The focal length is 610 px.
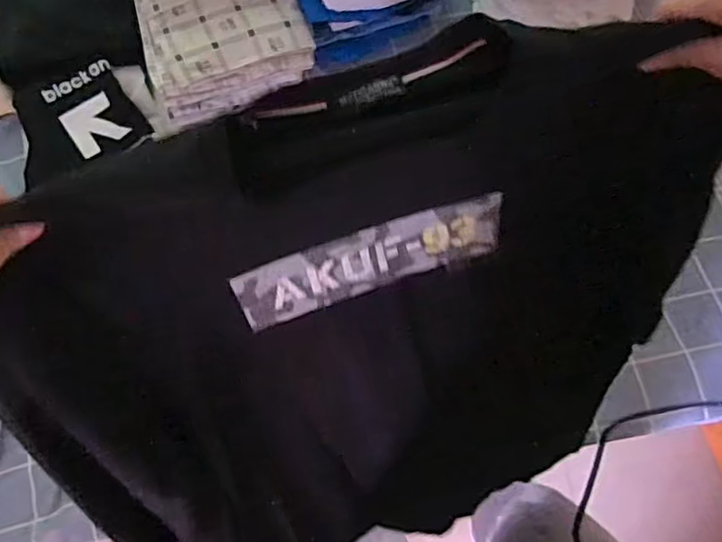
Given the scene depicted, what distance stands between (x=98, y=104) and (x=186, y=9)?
0.233m

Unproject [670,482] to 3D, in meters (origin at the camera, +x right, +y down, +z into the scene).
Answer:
(0.688, 0.464, 1.430)

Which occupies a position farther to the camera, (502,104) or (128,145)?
(128,145)

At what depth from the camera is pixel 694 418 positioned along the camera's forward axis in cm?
106.4

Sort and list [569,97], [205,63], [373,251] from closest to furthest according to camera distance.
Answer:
[373,251], [569,97], [205,63]

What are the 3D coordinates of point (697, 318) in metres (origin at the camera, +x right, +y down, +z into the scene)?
(0.574, 0.076, 1.071)

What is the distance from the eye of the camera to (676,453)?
4.717 feet

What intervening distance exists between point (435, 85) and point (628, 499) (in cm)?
111.0

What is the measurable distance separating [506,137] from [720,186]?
1.874 ft

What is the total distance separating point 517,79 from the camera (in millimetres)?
706

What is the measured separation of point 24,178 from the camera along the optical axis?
1041mm

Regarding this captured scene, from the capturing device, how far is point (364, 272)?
50.9 centimetres

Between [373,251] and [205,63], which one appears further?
[205,63]

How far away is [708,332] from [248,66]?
89.7cm

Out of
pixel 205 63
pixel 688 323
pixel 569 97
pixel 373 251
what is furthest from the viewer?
pixel 688 323

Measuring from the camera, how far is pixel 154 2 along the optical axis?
94.7cm

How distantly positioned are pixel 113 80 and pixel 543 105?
727mm

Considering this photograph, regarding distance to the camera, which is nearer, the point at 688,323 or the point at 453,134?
the point at 453,134

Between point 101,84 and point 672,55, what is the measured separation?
0.921m

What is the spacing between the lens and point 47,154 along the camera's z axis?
102.4cm

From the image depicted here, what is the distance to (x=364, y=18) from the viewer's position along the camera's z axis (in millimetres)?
1069

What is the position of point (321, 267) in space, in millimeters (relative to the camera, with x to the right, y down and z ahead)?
(-32, -4, 493)

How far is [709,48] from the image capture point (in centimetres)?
39.2
